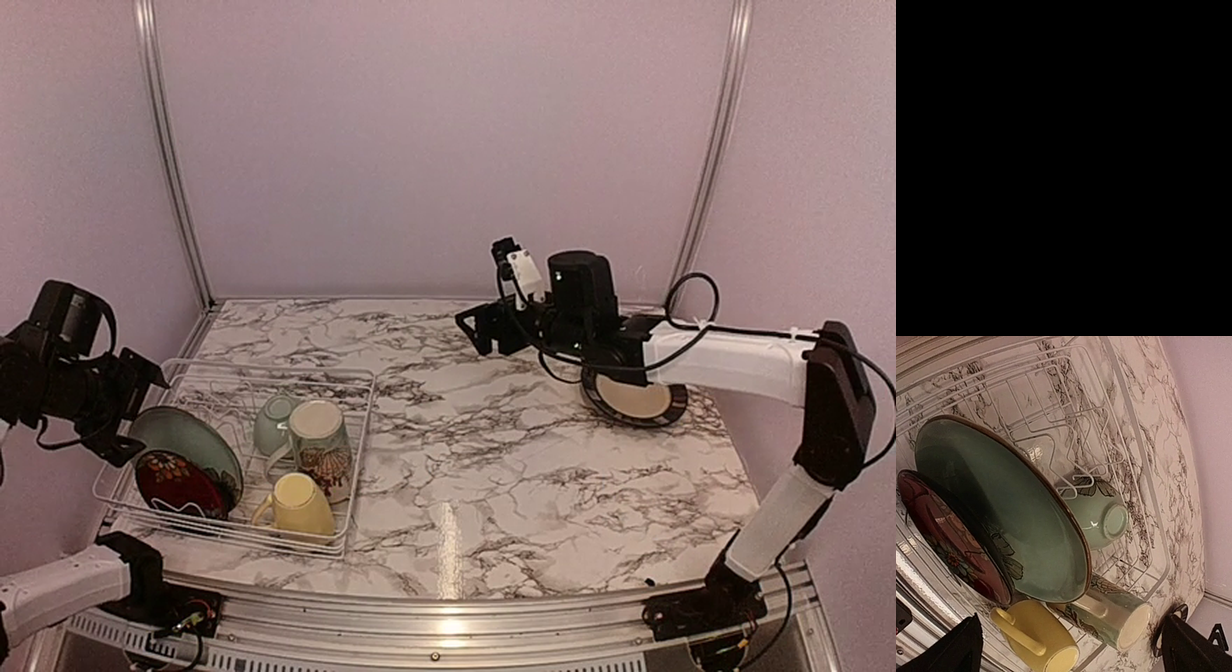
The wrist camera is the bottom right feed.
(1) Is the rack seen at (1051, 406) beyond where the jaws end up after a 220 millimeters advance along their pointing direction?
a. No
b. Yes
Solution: b.
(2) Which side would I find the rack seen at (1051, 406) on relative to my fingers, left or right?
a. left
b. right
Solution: a.
